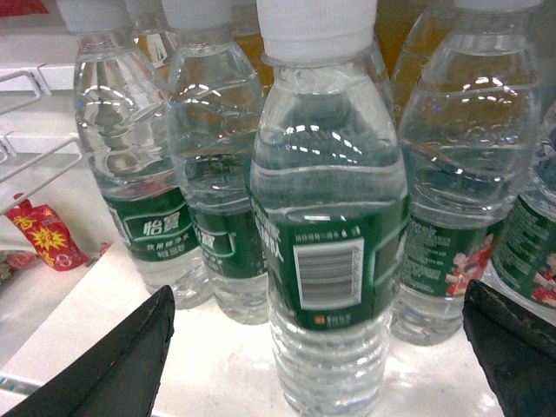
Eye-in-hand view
### Give me the longest visible dimension of the red pouch @ (39, 223).
155 mm

